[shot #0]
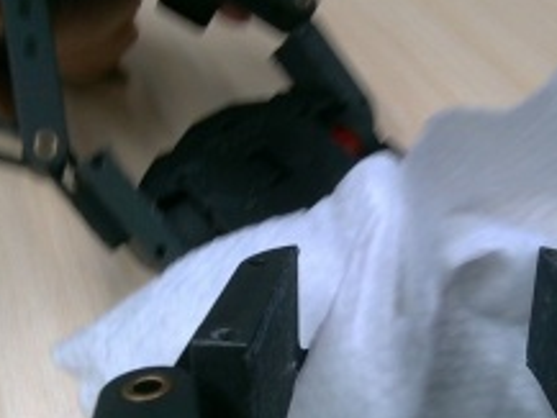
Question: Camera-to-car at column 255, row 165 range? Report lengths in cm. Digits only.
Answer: 16.7

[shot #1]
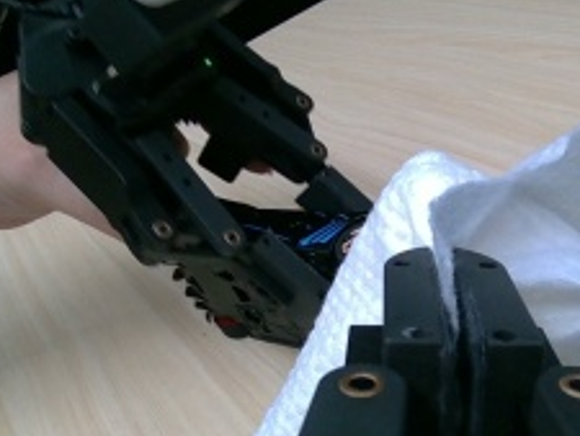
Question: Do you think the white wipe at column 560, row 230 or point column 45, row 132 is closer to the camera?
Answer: white wipe at column 560, row 230

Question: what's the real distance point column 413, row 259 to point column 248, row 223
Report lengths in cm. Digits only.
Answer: 13.6

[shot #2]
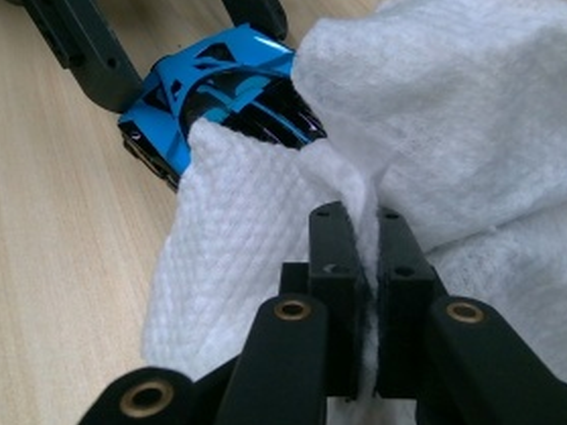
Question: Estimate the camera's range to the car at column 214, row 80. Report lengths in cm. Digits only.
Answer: 16.7

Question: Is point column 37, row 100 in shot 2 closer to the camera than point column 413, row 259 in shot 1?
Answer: No

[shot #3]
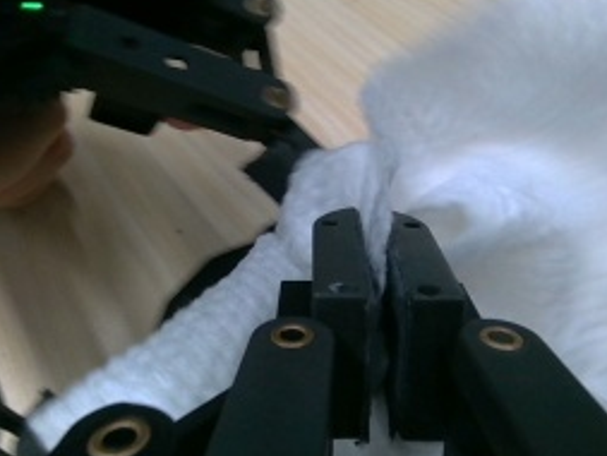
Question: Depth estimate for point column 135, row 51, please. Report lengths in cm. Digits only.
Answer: 10.8

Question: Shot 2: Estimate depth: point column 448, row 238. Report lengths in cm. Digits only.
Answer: 12.1

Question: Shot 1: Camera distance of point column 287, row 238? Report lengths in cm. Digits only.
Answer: 21.4

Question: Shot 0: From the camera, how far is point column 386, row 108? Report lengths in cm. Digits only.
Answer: 22.6

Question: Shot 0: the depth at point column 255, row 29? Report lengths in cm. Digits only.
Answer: 26.9

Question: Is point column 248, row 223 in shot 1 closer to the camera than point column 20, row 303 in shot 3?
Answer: No

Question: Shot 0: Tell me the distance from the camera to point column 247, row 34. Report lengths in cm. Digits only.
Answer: 26.6

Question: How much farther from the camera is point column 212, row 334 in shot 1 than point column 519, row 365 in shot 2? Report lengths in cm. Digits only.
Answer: 22.5

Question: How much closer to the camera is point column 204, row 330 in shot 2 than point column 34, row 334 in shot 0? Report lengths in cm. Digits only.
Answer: 6.8

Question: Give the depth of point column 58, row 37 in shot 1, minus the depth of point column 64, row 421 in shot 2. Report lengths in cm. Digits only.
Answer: 6.2

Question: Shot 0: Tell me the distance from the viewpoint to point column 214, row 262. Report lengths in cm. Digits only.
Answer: 14.9

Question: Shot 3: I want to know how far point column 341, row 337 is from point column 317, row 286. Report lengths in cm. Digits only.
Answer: 0.8

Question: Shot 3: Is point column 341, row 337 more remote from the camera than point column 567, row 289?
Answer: No

